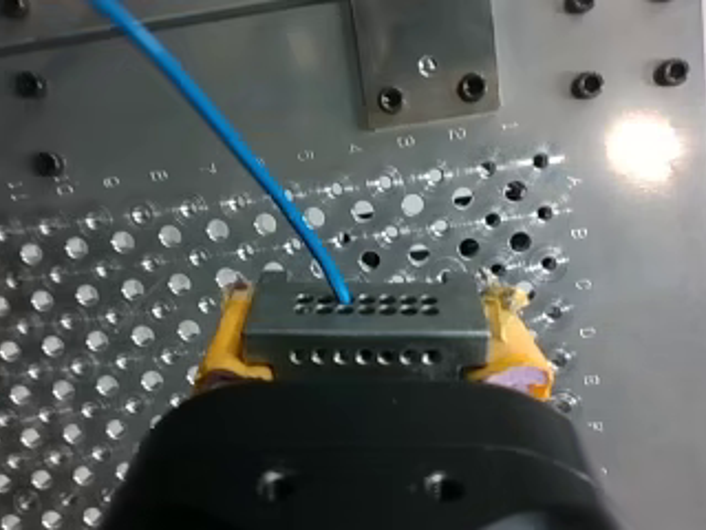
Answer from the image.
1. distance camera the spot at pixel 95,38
approximately 27.3 centimeters
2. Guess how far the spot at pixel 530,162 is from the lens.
approximately 27.8 centimeters
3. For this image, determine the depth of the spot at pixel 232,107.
approximately 28.8 centimeters
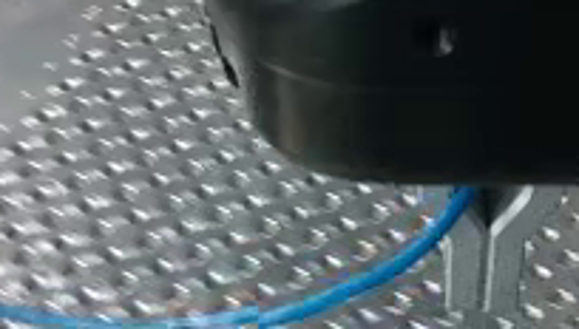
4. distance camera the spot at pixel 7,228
approximately 35.0 centimeters
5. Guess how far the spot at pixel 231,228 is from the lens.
approximately 34.8 centimeters
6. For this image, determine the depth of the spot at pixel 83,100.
approximately 40.1 centimeters
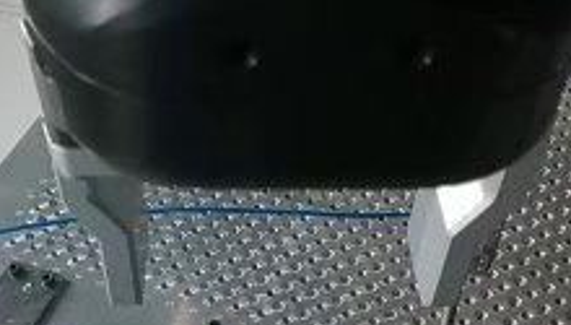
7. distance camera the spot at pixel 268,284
approximately 60.1 centimeters
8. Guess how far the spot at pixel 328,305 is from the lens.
approximately 58.7 centimeters
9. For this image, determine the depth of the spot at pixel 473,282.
approximately 60.0 centimeters
